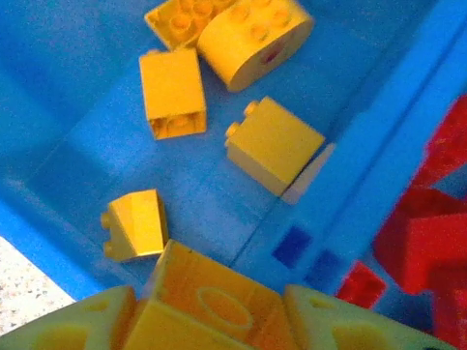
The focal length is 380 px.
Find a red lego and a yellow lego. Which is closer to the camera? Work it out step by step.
Red lego: pixel (428, 234), depth ≈ 17.2 cm
Yellow lego: pixel (258, 33), depth ≈ 20.4 cm
Comparison: 17.2 < 20.4
Closer to the camera: red lego
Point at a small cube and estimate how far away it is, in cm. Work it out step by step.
Position in the image: (274, 144)
Endpoints: (243, 122), (302, 168)
Span in pixels = sqrt((302 - 243)^2 + (168 - 122)^2) = 75 px
Physical span ≈ 3.8 cm
Distance = focal length * physical span / span in pixels = 380 * 3.8 / 75 = 19.3 cm
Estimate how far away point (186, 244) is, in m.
0.213
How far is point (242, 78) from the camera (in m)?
0.220
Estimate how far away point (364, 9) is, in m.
0.219
